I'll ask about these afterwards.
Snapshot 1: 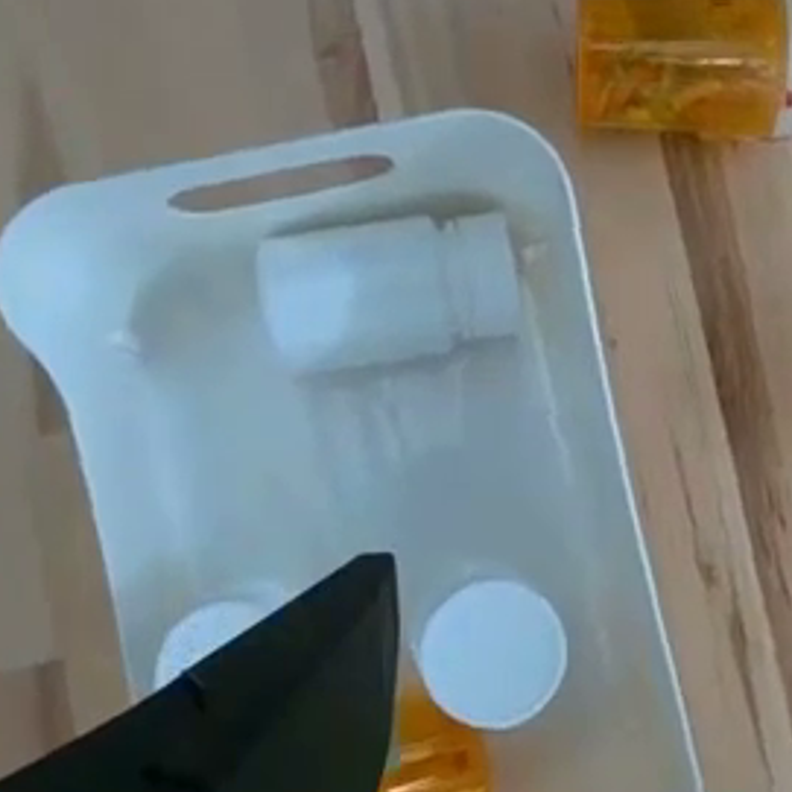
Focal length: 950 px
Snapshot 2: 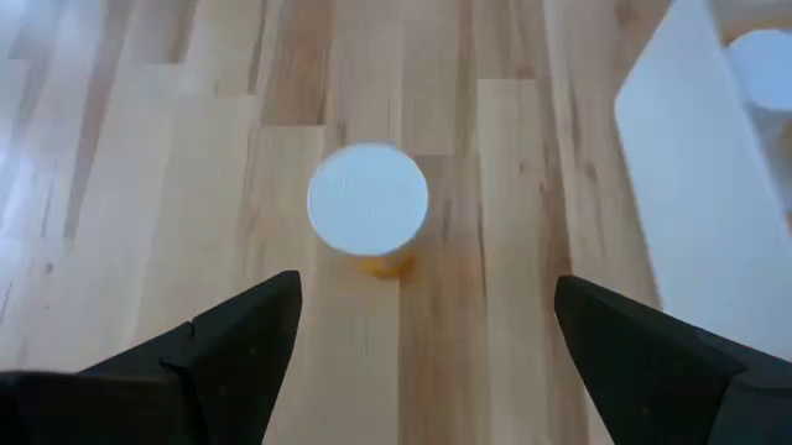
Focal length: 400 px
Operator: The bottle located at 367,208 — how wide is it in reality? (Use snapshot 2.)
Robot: Approx. 4.5 cm.
